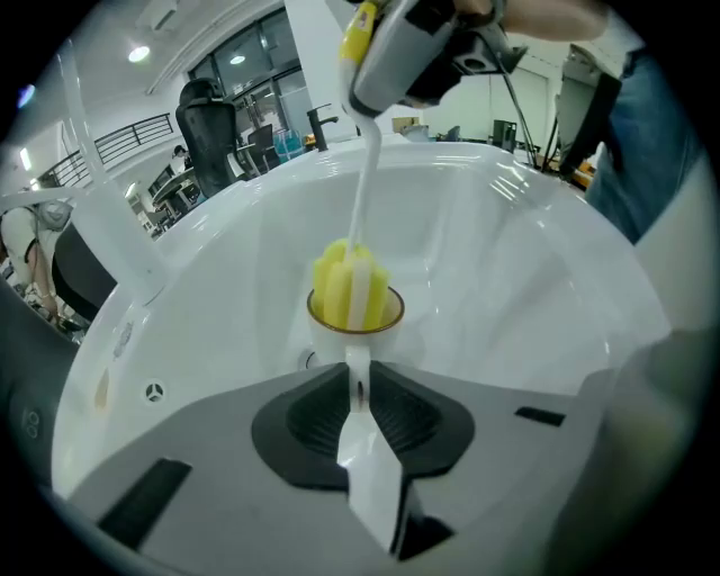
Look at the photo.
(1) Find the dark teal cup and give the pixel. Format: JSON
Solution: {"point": null}
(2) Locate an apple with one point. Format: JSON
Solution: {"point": null}
(3) When you look at this picture and think about how far things are from the camera, which would you say is nearer, the spot at (294, 134) or the small white cup? Format: JSON
Solution: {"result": "small white cup"}
